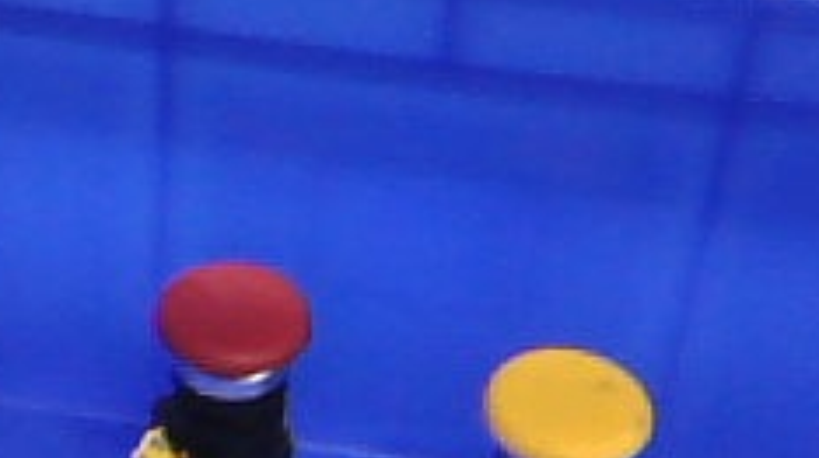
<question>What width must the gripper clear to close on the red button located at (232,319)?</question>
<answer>1.4 inches.</answer>
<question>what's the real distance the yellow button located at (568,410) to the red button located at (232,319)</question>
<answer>3.2 inches.</answer>
